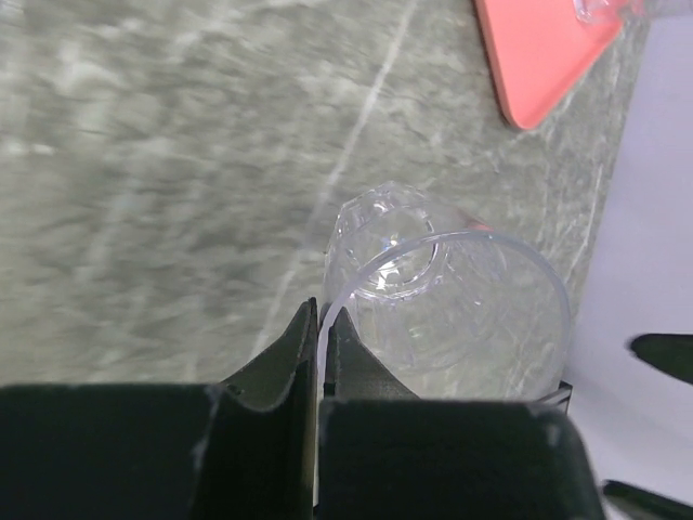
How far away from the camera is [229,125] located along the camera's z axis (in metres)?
0.220

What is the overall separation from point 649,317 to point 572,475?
0.633 metres

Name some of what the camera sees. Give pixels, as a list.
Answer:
- clear glass (443, 314)

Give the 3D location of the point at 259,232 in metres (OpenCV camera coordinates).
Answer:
(-0.050, -0.018, 0.246)

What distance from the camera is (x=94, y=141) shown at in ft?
0.608

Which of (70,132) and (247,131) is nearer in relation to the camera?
(70,132)

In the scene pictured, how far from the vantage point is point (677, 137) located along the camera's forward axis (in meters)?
0.506

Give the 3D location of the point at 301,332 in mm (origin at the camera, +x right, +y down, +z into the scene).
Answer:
(-11, 18, 112)

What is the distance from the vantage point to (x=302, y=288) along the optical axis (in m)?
0.276

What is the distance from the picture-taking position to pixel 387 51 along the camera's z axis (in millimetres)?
270

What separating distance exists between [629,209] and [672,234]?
0.056 metres

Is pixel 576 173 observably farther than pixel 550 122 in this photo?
Yes

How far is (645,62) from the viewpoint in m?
0.513

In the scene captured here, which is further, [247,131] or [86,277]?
[247,131]

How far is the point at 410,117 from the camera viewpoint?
297mm

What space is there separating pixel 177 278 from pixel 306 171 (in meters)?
0.097

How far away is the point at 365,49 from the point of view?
0.260 m

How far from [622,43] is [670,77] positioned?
99mm
